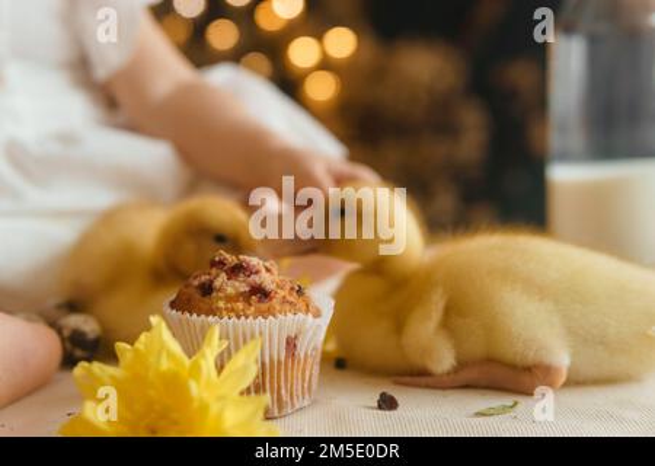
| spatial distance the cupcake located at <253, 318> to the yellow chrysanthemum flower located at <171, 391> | 7.7 centimeters. |
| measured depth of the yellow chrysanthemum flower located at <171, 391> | 54.5 centimeters. |
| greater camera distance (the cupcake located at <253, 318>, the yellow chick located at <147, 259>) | The yellow chick. |
